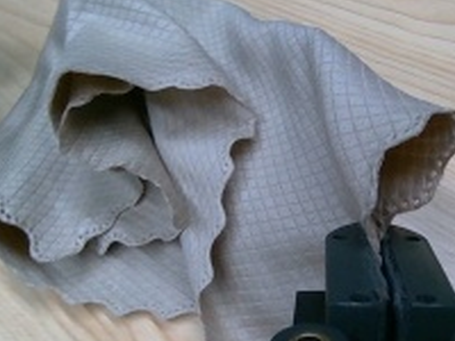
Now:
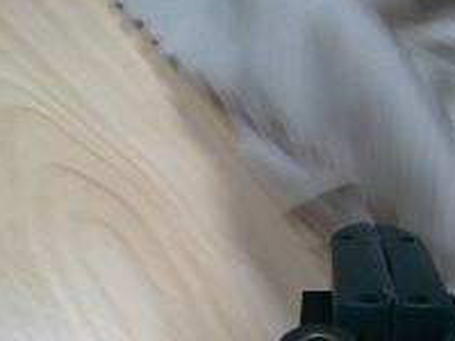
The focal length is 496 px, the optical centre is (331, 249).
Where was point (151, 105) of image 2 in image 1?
out of view
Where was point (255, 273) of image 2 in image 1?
out of view
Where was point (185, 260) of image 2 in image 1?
out of view
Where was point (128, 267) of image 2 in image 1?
out of view
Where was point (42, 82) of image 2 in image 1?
out of view
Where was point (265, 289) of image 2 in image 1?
out of view
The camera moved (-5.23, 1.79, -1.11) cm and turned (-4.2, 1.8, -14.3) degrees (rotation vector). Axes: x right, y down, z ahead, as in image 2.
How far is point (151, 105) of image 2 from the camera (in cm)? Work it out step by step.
In image 1: out of view, so can't triangulate
Depth by eye ≈ 15.8 cm
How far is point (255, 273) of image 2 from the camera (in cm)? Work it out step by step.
In image 1: out of view, so can't triangulate
Depth by eye ≈ 13.1 cm
